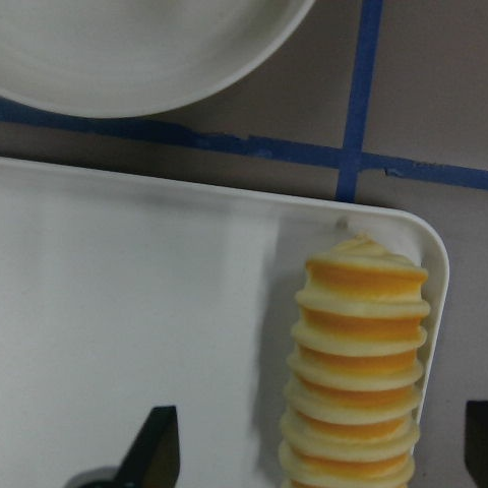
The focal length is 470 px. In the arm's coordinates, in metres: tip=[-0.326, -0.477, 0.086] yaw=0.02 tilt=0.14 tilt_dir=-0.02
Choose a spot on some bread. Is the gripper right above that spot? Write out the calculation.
Bread: pixel (358, 377)
Going straight down, the gripper lands at: (291, 353)
Error right in the picture ≈ 0.026 m
Error up in the picture ≈ -0.006 m
Picture right, in the arm's axes = (cos(yaw), sin(yaw)) = (cos(0.02), sin(0.02)) = (1.000, 0.020)
Picture up, in the arm's axes = (-sin(yaw), cos(yaw)) = (-0.020, 1.000)
Move = error right × picture right + error up × picture up = 0.026 × (1.000, 0.020) + (-0.006) × (-0.020, 1.000) = (0.026, -0.005) m
Target = tip + move = (-0.326, -0.477) + (0.026, -0.005) = (-0.300, -0.482) m
Length of the move = √(0.026² + (-0.005)²) = 0.026 m
Lined up (within 0.02 m)? 0.026 ≥ 0.02, so no
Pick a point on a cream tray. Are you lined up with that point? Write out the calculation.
Cream tray: pixel (110, 306)
Going straight down, the gripper lands at: (291, 353)
Error right in the picture ≈ -0.085 m
Error up in the picture ≈ 0.023 m
Picture right, in the arm's axes = (cos(yaw), sin(yaw)) = (cos(0.02), sin(0.02)) = (1.000, 0.020)
Picture up, in the arm's axes = (-sin(yaw), cos(yaw)) = (-0.020, 1.000)
Move = error right × picture right + error up × picture up = -0.085 × (1.000, 0.020) + 0.023 × (-0.020, 1.000) = (-0.085, 0.021) m
Target = tip + move = (-0.326, -0.477) + (-0.085, 0.021) = (-0.411, -0.456) m
Length of the move = √((-0.085)² + 0.021²) = 0.088 m
Lined up (within 0.02 m)? 0.088 ≥ 0.02, so no
